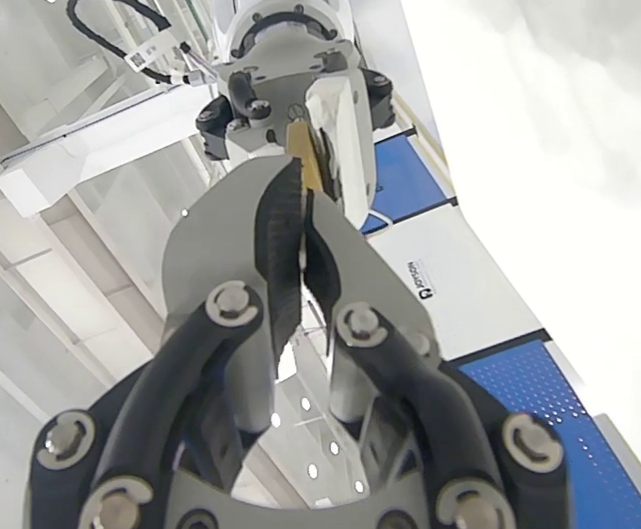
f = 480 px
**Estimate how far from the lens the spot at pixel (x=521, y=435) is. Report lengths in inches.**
Its depth is about 3.1 inches.

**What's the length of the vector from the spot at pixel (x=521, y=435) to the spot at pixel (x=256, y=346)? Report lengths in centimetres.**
approx 4.6 centimetres

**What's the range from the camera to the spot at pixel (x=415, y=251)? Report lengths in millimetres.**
Depth: 3570 millimetres.

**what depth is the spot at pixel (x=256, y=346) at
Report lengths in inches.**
About 3.5 inches.

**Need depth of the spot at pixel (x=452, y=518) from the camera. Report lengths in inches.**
Close to 2.5 inches.

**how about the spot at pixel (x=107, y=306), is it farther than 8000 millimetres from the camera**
no

